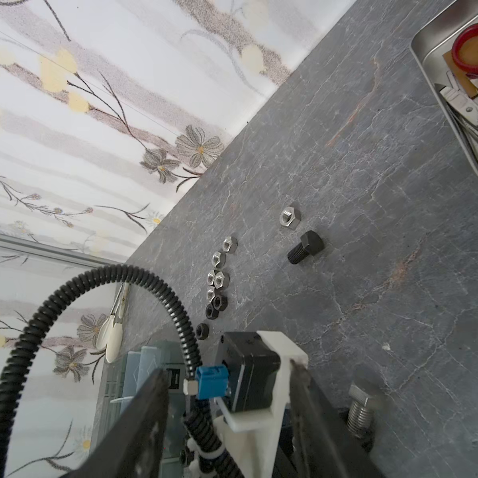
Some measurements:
Prompt: find the forward offset of the silver nut @ (290, 218) from the fingertips along the gripper's pointing direction
Response: Estimated 25.0 cm.

Prompt: If I'm looking through this camera, how far away is the black screw @ (311, 243)?
Response: About 28.5 cm.

Prompt: For alignment with the black screw @ (311, 243), what lateral step should the arm take?
Response: Maybe 9.2 cm to the right.

Prompt: The silver nut @ (290, 218): left or right of the hand?
Response: Pretty sure it's right.

